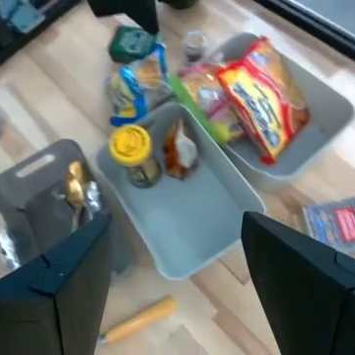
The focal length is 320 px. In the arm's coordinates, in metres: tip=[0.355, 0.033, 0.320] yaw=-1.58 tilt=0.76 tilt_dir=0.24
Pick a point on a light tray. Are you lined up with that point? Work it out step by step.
Light tray: at (220, 213)
Spot straight below the gripper: (221, 280)
Gap right in the picture ≈ 0.004 m
Gap up in the picture ≈ 0.086 m
Picture right, in the arm's axes = (cos(yaw), sin(yaw)) = (cos(-1.58), sin(-1.58)) = (-0.009, -1.000)
Picture up, in the arm's axes = (-sin(yaw), cos(yaw)) = (1.000, -0.009)
Move = gap right × picture right + gap up × picture up = 0.004 × (-0.009, -1.000) + 0.086 × (1.000, -0.009) = (0.086, -0.005) m
Target = tip + move = (0.355, 0.033) + (0.086, -0.005) = (0.441, 0.028) m
Distance to move = √(0.086² + (-0.005)²) = 0.086 m
Lined up (within 0.02 m)? 0.086 ≥ 0.02, so no
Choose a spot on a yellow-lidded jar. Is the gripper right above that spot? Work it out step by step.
Yellow-lidded jar: at (134, 153)
Spot straight below the gripper: (221, 280)
Gap right in the picture ≈ -0.083 m
Gap up in the picture ≈ 0.132 m
Picture right, in the arm's axes = (cos(yaw), sin(yaw)) = (cos(-1.58), sin(-1.58)) = (-0.009, -1.000)
Picture up, in the arm's axes = (-sin(yaw), cos(yaw)) = (1.000, -0.009)
Move = gap right × picture right + gap up × picture up = -0.083 × (-0.009, -1.000) + 0.132 × (1.000, -0.009) = (0.133, 0.082) m
Target = tip + move = (0.355, 0.033) + (0.133, 0.082) = (0.488, 0.115) m
Distance to move = √(0.133² + 0.082²) = 0.156 m
Lined up (within 0.02 m)? 0.156 ≥ 0.02, so no
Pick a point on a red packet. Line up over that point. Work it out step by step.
Red packet: at (345, 226)
Spot straight below the gripper: (221, 280)
Gap right in the picture ≈ 0.145 m
Gap up in the picture ≈ 0.055 m
Picture right, in the arm's axes = (cos(yaw), sin(yaw)) = (cos(-1.58), sin(-1.58)) = (-0.009, -1.000)
Picture up, in the arm's axes = (-sin(yaw), cos(yaw)) = (1.000, -0.009)
Move = gap right × picture right + gap up × picture up = 0.145 × (-0.009, -1.000) + 0.055 × (1.000, -0.009) = (0.054, -0.145) m
Target = tip + move = (0.355, 0.033) + (0.054, -0.145) = (0.409, -0.112) m
Distance to move = √(0.054² + (-0.145)²) = 0.155 m
Lined up already (within 0.02 m)? 0.155 ≥ 0.02, so no
